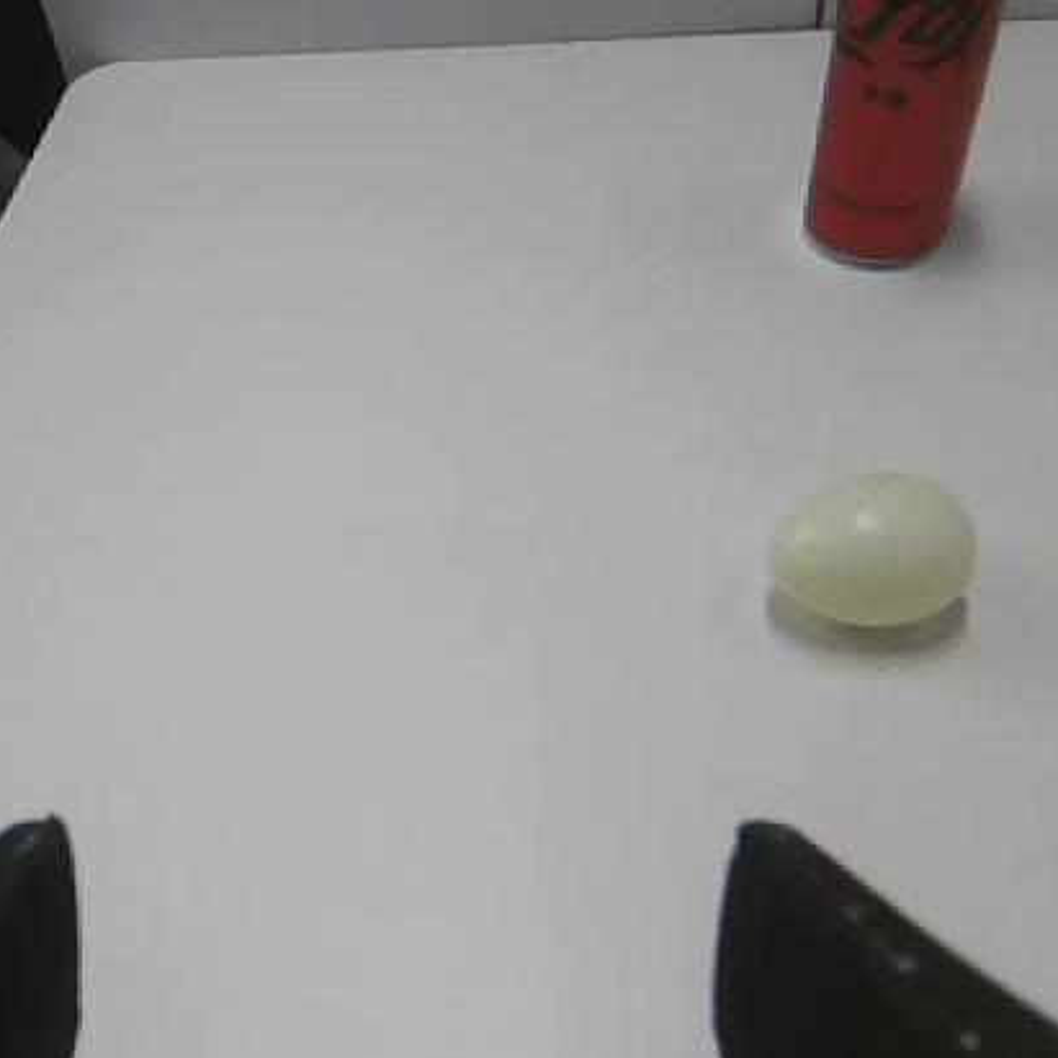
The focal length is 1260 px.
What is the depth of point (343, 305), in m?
0.503
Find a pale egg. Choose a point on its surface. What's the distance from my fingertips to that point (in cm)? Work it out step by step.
Where the fingertips would meet: at (391, 949), depth ≈ 12.0 cm
Pale egg: at (871, 549), depth ≈ 34.9 cm
Ahead = object depth - fingertip depth = 34.9 - 12.0 = 22.9 cm
Right of the fingertips ≈ 13.7 cm
Down from the fingertips ≈ -4.3 cm
Total distance = √(ahead² + right² + down²) = √(22.9² + 13.7² + (-4.3)²) = 27.0 cm
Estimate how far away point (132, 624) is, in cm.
40.9
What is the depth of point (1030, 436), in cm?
42.4
